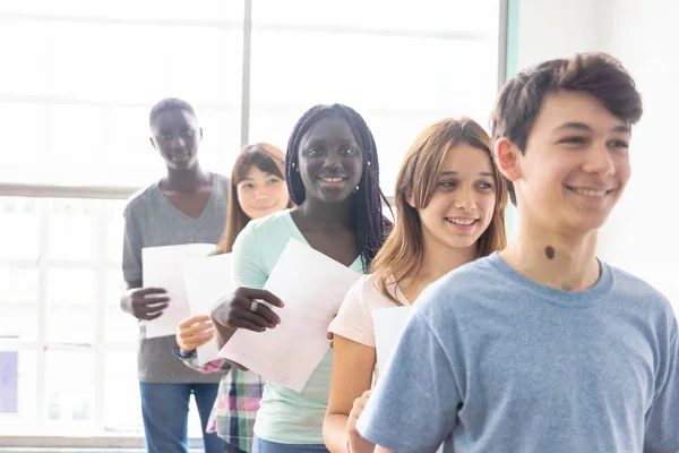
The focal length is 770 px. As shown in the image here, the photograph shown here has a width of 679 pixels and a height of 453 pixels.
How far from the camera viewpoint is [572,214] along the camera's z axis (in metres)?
0.83

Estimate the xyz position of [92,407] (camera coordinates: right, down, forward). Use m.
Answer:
(-1.11, 0.81, 3.46)

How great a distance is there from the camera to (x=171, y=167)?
2562mm

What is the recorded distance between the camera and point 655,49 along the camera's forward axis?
9.05ft

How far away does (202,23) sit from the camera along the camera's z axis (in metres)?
3.44

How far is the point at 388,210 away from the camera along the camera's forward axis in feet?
5.66

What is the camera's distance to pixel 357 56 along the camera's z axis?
3525 mm

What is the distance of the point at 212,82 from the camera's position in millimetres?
3469

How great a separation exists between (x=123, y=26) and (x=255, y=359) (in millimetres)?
2388

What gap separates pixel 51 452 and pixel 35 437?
9 centimetres

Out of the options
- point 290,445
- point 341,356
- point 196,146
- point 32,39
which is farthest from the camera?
point 32,39

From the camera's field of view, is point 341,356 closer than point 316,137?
Yes

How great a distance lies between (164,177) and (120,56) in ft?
3.47

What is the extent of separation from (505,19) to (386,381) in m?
2.94

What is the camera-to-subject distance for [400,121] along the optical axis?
11.7ft

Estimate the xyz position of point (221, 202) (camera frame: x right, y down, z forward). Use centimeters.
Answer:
(-40, -8, 257)

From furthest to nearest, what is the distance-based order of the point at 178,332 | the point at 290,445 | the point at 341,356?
the point at 178,332
the point at 290,445
the point at 341,356

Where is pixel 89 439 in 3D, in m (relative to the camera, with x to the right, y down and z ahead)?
(-1.09, 0.93, 3.35)

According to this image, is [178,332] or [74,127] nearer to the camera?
[178,332]

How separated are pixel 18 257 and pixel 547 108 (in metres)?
3.05

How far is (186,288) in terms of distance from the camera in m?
2.20

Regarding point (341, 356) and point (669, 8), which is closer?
point (341, 356)

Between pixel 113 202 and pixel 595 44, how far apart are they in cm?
222
